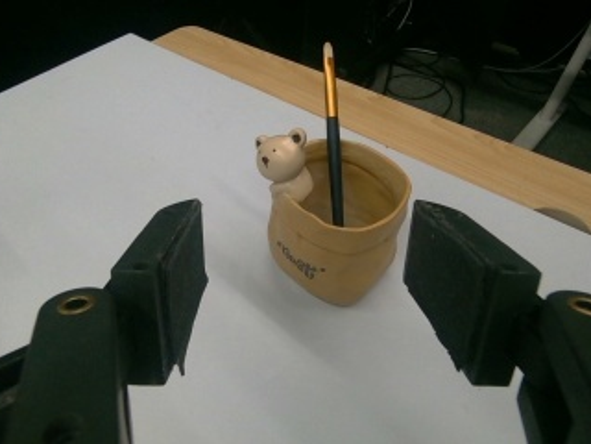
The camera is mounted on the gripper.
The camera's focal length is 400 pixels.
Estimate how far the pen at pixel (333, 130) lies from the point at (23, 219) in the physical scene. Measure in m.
About 0.265 m.

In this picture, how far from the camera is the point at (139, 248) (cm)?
Around 7.7 cm.

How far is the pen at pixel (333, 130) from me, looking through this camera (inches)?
The pen at pixel (333, 130) sits about 9.2 in away.

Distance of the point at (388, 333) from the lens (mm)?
250 mm, roughly.

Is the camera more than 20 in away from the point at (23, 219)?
no

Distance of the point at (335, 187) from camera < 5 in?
no

